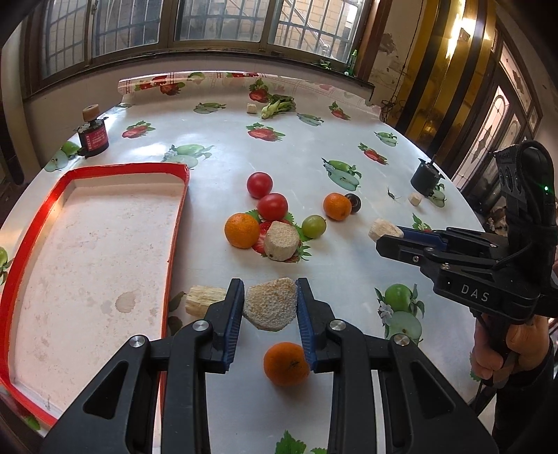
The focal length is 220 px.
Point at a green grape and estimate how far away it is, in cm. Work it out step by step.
Pixel: (313, 226)
Opposite edges: (304, 235), (322, 217)
Size in the image = sqrt((322 - 304)^2 + (235 - 217)^2) = 25 px
Physical size ≈ 2.8 cm
Distance from the camera = focal length * physical size / size in the image = 220 * 2.8 / 25 = 24.6 cm
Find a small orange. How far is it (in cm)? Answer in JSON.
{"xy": [286, 363], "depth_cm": 12.6}
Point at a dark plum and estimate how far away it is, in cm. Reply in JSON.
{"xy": [355, 202], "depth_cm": 27.0}
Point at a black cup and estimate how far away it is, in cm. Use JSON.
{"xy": [426, 176], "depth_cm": 35.8}
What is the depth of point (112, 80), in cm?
87.1
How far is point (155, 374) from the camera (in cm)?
6.2
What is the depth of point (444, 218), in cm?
34.2
